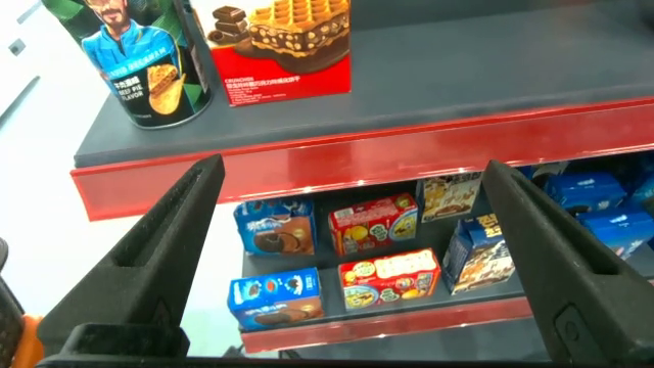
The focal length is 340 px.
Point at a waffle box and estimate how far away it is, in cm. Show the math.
Pixel: (278, 40)
Edges: (211, 53), (348, 53)
Span in the image = 348 − 211 = 137 px
Physical span ≈ 9.5 cm
Depth = focal length × physical span / span in the image = 340 × 9.5 / 137 = 23.6 cm
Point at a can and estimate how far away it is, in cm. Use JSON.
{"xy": [128, 32], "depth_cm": 20.5}
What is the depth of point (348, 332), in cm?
54.8
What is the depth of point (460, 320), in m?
0.55
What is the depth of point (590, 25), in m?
0.29
